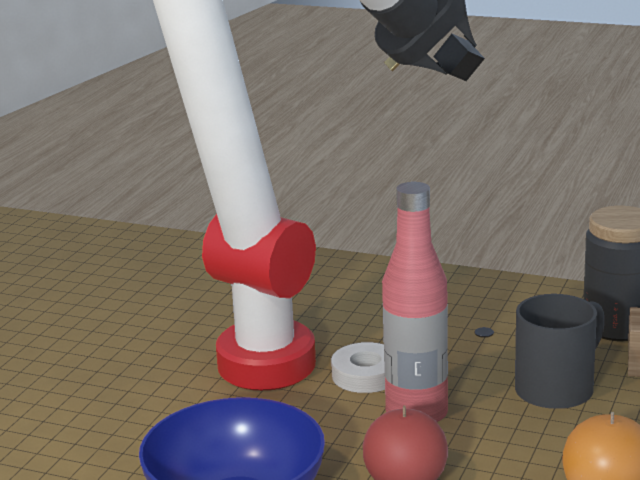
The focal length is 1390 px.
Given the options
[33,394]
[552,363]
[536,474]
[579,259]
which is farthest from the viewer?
[579,259]

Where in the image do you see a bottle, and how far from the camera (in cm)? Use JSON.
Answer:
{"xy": [415, 311], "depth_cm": 126.1}

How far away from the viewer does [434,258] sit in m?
1.262

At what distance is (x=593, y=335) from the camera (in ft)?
4.322

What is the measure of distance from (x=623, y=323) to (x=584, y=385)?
0.130m

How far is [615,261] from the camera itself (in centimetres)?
140.4

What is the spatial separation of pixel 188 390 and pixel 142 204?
109.85 inches

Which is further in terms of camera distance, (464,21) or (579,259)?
(579,259)

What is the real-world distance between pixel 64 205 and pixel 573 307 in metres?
2.984

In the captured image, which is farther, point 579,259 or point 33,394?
point 579,259

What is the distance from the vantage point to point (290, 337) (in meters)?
1.398

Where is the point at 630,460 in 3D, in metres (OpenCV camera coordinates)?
(0.256, 0.182, 1.141)

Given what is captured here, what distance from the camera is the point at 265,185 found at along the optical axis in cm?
130.8

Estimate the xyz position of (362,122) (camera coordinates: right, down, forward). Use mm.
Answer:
(145, -401, 4732)

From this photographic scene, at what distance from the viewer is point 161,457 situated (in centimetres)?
122.0

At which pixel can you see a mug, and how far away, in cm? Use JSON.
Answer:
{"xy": [555, 353], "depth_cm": 130.5}

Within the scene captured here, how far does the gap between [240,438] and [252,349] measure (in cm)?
14.6

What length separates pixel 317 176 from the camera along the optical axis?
4.289 metres

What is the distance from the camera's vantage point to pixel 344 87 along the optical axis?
200.58 inches
